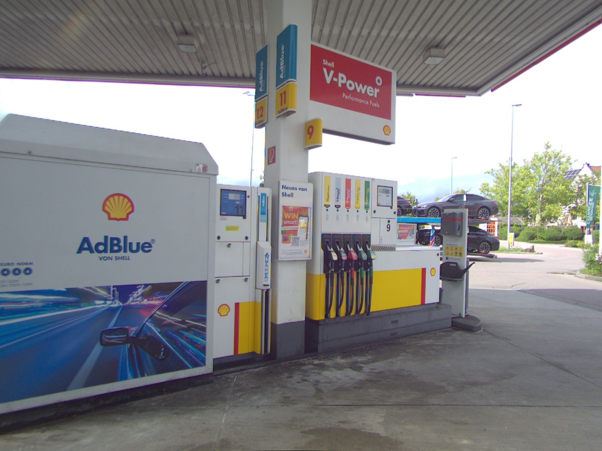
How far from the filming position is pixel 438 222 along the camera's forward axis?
6.18 m

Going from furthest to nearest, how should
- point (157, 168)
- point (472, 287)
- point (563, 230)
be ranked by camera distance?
point (563, 230) → point (472, 287) → point (157, 168)

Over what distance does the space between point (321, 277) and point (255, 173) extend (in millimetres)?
1457

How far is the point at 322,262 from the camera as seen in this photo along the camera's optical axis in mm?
4450

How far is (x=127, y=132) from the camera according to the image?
321 cm

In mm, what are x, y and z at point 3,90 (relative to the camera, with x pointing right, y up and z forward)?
(-2140, 935, 2640)

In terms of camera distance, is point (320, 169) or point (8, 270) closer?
point (8, 270)

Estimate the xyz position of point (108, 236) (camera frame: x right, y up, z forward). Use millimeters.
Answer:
(-1616, -90, 3082)

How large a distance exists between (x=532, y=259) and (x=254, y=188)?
21.6 meters

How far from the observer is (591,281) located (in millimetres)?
12069

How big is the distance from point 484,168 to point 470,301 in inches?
2876

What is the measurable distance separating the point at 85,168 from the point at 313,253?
2.51m

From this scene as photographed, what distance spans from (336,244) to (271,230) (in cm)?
79

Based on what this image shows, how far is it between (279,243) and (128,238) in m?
1.58

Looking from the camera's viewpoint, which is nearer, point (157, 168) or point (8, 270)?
point (8, 270)

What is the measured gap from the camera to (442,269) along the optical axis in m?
6.20

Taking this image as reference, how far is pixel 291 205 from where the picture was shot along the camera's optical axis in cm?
427

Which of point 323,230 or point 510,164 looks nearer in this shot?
point 323,230

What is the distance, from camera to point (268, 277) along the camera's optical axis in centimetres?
431

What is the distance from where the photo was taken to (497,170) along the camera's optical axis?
70.2 metres

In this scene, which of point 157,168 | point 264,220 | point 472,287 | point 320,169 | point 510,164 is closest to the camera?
point 157,168

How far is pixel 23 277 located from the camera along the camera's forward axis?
275 centimetres

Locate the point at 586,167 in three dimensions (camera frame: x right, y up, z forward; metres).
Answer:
(46.84, 9.12, 61.59)
